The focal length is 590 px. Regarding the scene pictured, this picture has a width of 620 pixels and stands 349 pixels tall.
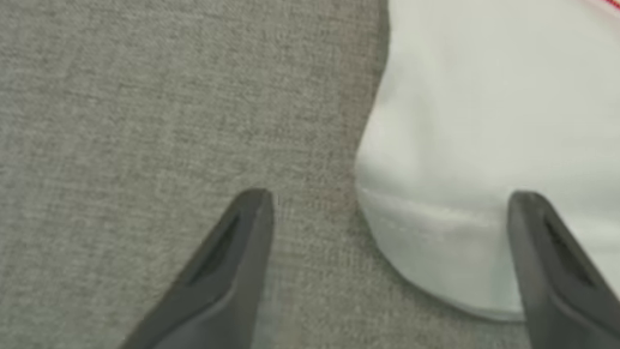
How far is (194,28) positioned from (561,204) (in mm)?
92

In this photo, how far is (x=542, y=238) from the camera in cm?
8.7

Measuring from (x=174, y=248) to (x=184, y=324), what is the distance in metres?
0.038

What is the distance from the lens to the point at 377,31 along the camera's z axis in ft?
0.479

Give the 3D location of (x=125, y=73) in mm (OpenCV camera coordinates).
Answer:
(-40, -22, 133)

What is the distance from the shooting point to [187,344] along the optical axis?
76 mm

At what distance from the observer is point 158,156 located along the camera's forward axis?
12.3 cm

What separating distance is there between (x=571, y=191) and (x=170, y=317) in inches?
3.12

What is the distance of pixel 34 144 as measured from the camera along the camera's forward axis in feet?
0.402

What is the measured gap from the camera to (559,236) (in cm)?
8.7

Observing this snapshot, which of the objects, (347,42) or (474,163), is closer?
(474,163)

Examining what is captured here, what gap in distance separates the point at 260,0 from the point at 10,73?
5.9cm

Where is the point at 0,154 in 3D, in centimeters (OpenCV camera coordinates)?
(-6.0, -0.4, 12.1)

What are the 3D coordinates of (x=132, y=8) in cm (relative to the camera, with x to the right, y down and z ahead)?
(-4.1, -3.9, 14.2)

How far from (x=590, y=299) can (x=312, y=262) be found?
0.179 feet

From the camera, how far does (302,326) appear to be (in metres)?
0.109

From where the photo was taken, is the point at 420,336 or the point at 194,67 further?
the point at 194,67

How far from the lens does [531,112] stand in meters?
0.115

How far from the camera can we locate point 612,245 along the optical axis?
0.117 metres

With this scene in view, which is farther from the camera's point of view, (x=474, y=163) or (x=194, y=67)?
(x=194, y=67)

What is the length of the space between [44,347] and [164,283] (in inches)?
0.87
